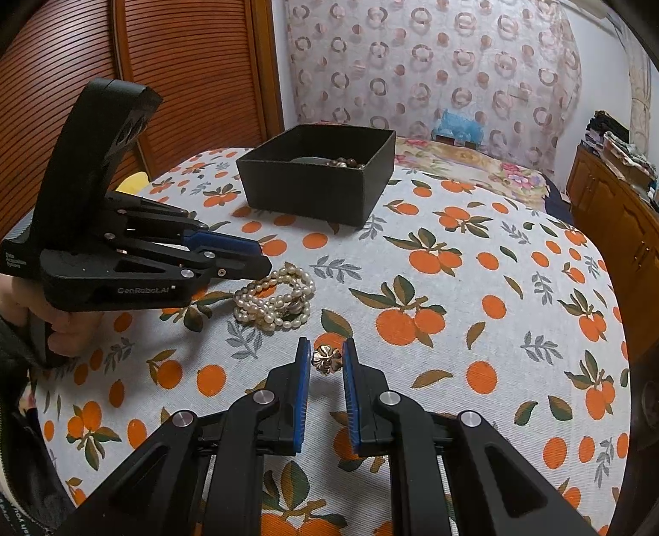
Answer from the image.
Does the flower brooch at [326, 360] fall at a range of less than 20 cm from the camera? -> yes
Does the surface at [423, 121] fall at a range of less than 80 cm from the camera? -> no
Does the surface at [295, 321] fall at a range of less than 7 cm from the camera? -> no
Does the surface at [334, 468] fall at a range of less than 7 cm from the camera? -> no
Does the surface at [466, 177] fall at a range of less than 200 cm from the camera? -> yes
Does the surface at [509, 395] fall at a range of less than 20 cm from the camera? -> yes
